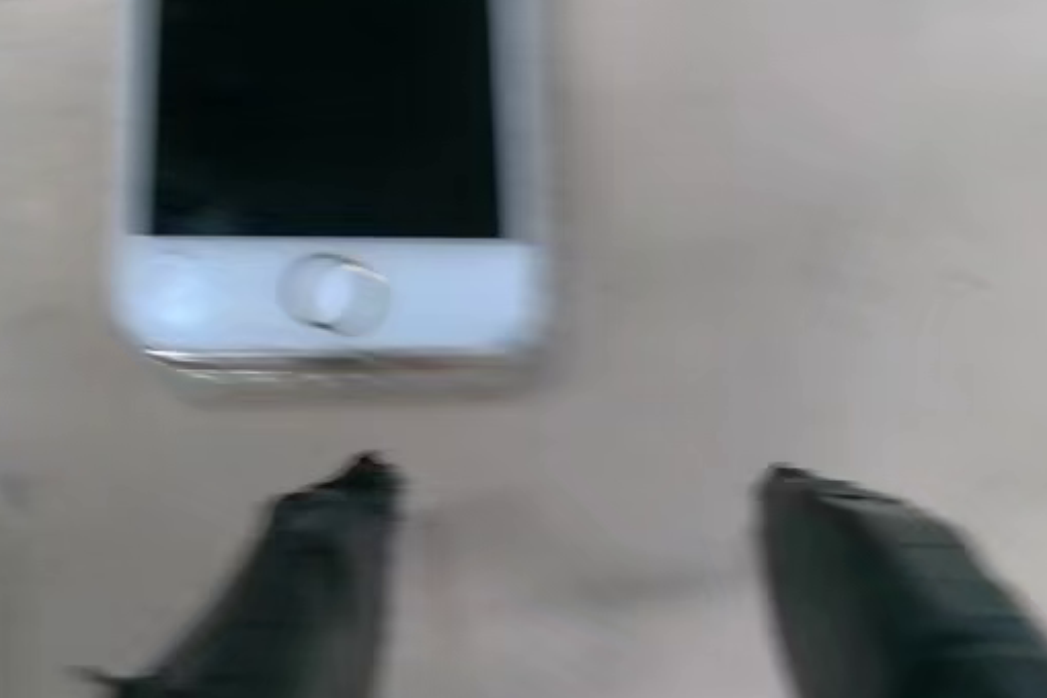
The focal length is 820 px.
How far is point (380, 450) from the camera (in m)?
0.113
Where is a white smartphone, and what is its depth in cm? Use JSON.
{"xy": [333, 214], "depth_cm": 11.0}
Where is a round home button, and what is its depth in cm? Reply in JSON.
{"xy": [333, 292], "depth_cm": 10.9}
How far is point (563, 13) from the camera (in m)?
0.126
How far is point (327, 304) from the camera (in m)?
0.109
